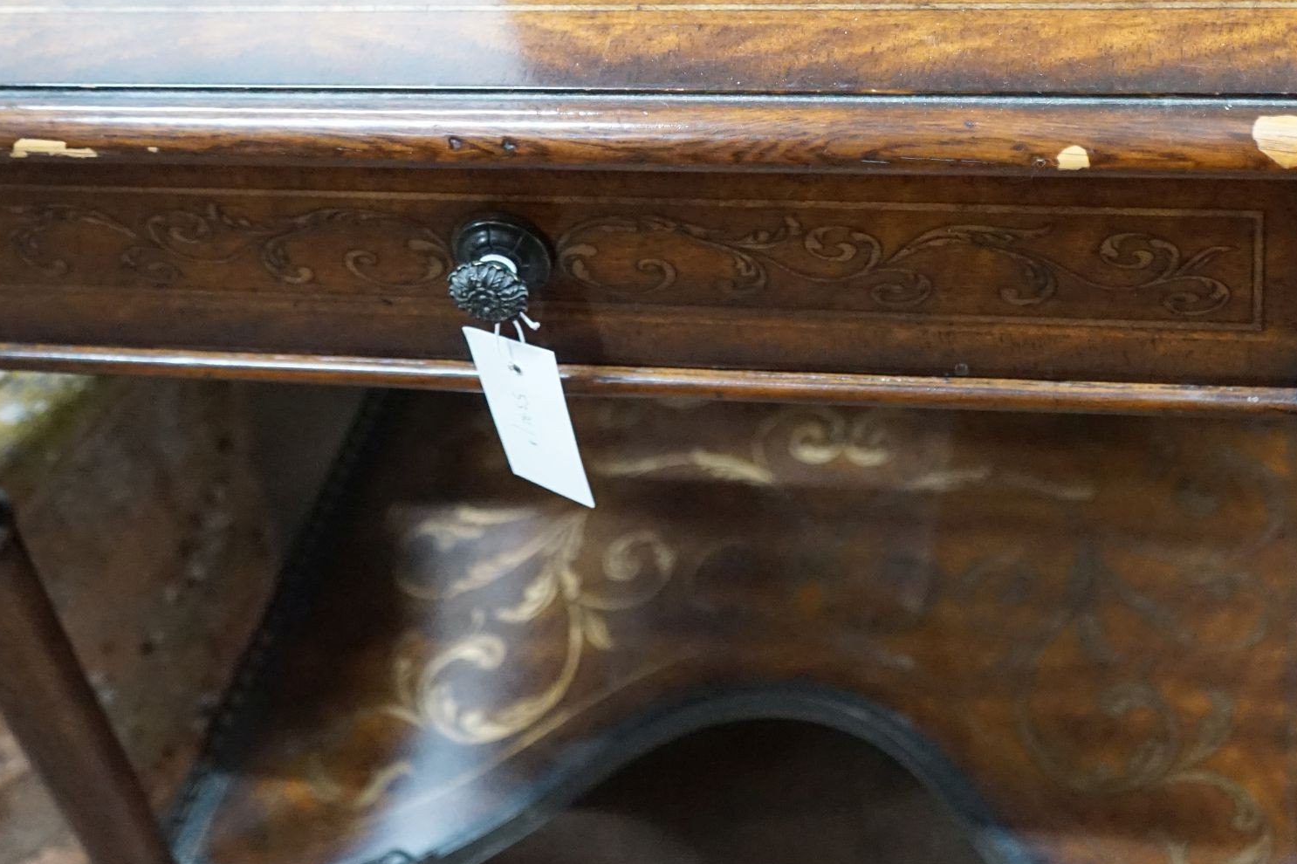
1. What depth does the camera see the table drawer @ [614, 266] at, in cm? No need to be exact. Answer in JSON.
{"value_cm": 78}
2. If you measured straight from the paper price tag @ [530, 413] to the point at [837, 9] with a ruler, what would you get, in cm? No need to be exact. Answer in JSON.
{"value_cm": 16}
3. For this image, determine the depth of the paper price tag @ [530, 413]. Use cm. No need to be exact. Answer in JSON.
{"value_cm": 80}
